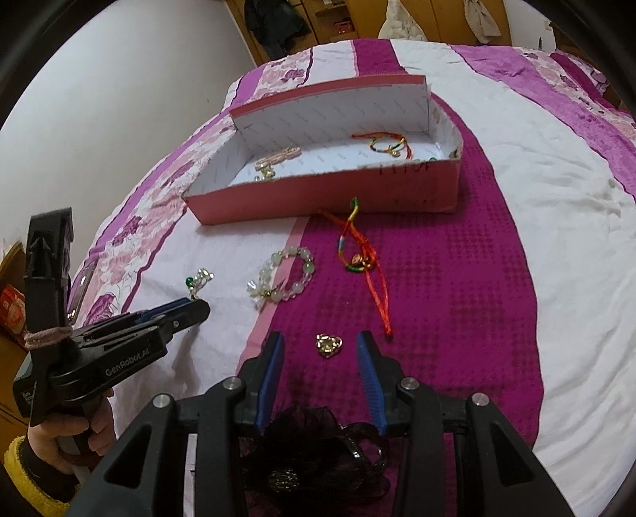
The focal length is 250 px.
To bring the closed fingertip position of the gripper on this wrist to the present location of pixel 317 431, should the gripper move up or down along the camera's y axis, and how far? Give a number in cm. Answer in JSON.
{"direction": "down", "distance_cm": 3.3}

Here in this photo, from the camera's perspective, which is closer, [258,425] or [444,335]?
[258,425]

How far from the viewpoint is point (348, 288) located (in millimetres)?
158

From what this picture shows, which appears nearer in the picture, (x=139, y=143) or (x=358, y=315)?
(x=358, y=315)

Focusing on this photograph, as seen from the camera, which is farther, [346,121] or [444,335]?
[346,121]

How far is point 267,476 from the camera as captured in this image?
77 millimetres

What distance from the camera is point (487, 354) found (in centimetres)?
10.5

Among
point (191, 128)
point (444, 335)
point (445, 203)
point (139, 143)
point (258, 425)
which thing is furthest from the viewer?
point (191, 128)

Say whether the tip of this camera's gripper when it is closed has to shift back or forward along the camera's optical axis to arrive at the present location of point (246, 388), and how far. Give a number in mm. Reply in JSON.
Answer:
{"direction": "back", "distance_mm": 53}

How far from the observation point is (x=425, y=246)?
0.523 ft

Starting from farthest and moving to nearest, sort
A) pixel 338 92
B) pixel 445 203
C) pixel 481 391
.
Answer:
pixel 338 92 → pixel 445 203 → pixel 481 391

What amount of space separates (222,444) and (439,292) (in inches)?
5.37

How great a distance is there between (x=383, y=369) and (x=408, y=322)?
0.177 ft

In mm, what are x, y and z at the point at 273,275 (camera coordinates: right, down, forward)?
(-34, -1, 184)

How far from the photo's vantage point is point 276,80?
80.8 centimetres

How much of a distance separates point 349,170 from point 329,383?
140 millimetres

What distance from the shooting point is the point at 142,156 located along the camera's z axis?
1.259m

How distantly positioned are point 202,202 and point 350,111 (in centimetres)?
21.1

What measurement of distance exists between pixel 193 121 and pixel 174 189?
1.928 meters

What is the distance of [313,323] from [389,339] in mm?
48

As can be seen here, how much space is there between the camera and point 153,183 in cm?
48.3

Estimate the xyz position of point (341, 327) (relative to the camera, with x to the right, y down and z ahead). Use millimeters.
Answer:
(14, 31, 144)

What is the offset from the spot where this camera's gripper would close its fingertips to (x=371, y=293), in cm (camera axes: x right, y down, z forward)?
(3.2, -2.6, 2.1)

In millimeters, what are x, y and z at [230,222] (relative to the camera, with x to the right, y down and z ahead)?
(-93, -57, 244)

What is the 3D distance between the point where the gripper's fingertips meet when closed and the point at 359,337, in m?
0.025

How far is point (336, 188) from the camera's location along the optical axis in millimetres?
178

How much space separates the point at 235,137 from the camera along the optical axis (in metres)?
0.299
